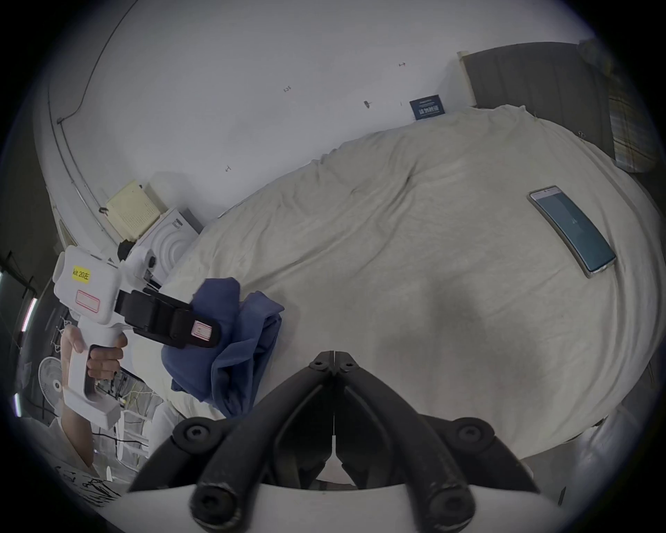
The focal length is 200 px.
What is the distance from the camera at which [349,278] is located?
0.267m

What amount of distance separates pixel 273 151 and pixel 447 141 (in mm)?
989

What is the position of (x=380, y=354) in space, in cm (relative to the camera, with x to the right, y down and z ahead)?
(4.7, 8.7, 18.0)

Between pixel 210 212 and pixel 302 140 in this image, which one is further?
pixel 210 212

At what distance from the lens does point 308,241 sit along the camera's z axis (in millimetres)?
377

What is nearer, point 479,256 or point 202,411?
point 479,256

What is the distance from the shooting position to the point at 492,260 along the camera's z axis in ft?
0.585

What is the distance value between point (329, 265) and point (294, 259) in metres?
0.087

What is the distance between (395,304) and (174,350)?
0.851 ft

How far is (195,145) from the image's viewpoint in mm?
994

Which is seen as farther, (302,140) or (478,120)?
(302,140)

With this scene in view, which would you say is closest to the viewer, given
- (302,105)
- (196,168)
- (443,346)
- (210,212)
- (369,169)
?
(443,346)

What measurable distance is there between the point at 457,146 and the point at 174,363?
66.1 cm

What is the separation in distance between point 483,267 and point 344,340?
177mm

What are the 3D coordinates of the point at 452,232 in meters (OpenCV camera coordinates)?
(0.160, -0.046, 0.231)

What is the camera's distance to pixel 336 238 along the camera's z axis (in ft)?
1.118

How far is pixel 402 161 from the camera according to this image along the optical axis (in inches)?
16.72

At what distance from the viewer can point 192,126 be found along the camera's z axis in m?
0.891

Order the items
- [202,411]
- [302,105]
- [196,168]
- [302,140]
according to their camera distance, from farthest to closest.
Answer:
[196,168] → [302,140] → [302,105] → [202,411]

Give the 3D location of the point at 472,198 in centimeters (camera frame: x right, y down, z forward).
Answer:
(21.8, -10.7, 24.7)

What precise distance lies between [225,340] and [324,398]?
0.630 ft

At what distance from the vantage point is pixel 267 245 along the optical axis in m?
0.453

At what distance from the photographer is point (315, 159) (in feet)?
3.453
